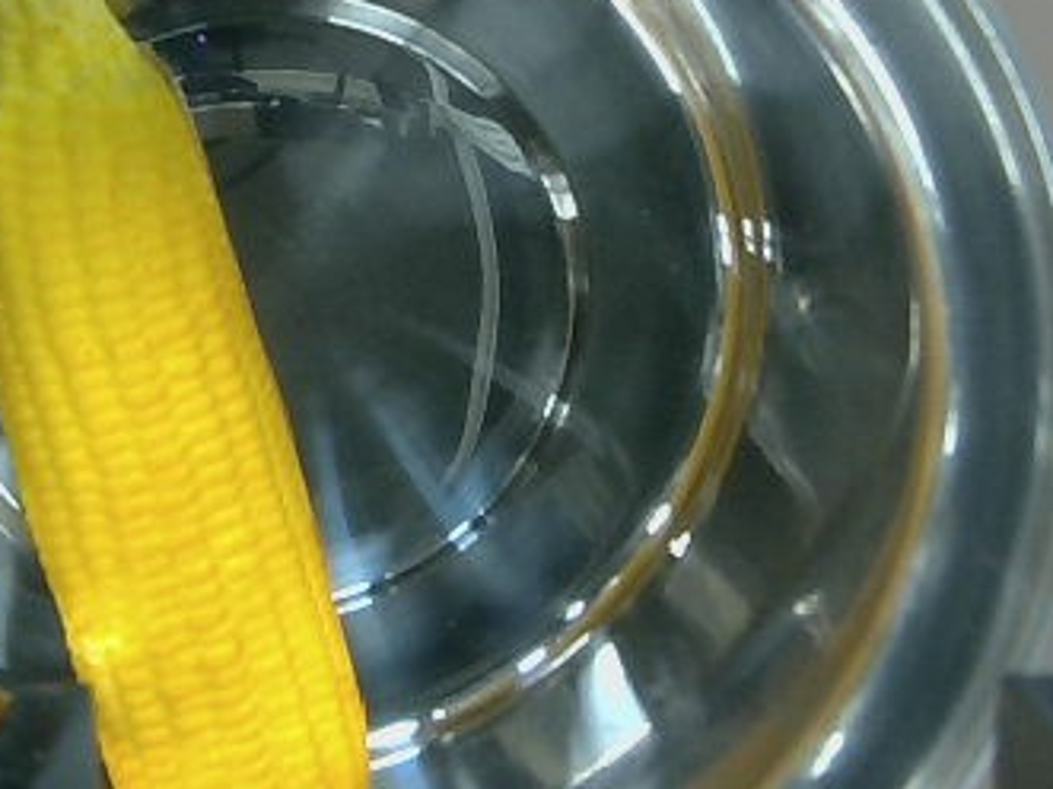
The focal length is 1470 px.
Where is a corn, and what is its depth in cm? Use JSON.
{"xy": [167, 501], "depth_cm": 23.8}
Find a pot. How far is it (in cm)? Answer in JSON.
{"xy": [634, 157], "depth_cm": 27.9}
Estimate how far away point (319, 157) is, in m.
0.292
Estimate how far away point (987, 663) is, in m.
0.229
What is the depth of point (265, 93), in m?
0.285
